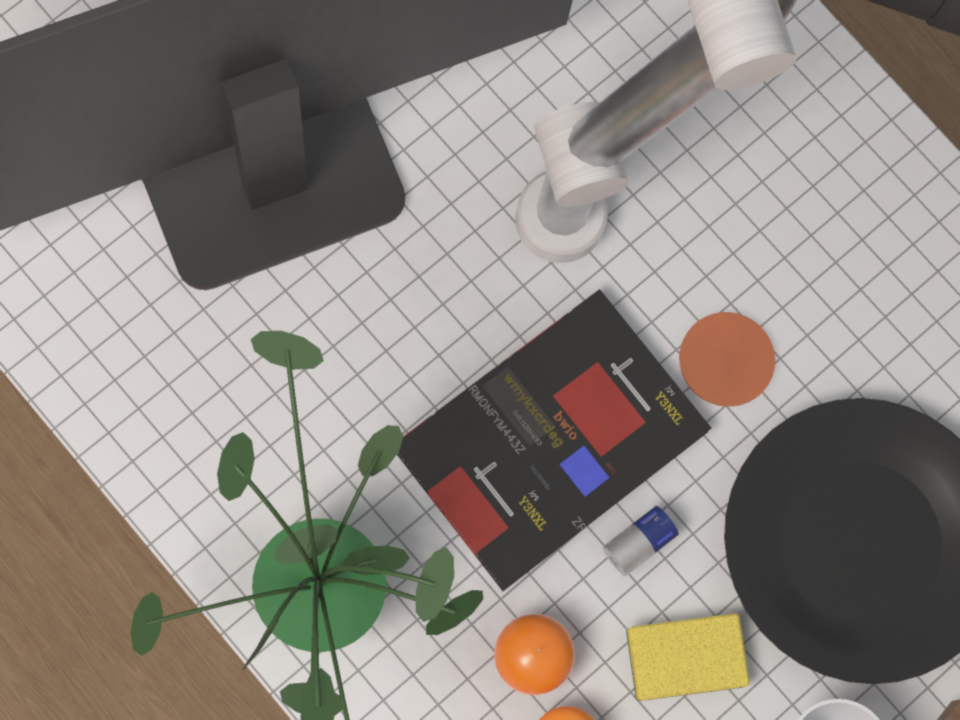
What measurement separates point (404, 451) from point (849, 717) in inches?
17.71

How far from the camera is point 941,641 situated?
5.811 ft

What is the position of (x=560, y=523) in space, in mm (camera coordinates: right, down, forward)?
(71, 145, 1774)

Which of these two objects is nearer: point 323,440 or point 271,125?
point 271,125

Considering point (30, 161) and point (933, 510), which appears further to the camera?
point (933, 510)

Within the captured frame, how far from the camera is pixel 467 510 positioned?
1.772 meters

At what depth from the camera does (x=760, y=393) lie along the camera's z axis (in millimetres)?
1826

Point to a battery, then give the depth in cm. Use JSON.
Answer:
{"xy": [640, 540], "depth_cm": 176.1}

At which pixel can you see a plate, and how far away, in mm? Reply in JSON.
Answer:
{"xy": [851, 540], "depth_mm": 1801}

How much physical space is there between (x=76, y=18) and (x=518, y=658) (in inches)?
26.19

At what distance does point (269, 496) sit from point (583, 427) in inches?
11.28

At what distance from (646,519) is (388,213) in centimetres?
36.5

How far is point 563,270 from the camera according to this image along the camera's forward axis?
1.845 metres

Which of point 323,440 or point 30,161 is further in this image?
point 323,440

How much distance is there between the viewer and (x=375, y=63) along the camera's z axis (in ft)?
5.490

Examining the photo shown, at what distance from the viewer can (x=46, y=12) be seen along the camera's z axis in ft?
6.143

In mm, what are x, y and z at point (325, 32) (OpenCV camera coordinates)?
(-120, -255, 1564)

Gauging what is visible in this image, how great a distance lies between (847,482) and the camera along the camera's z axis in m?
1.812

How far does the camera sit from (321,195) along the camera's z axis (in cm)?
183.8
